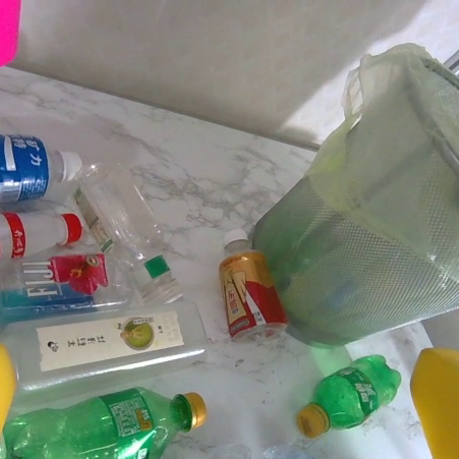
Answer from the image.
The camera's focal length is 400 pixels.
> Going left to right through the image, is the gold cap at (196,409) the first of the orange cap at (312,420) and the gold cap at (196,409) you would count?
Yes
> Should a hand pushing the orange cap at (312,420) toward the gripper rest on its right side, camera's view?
Yes
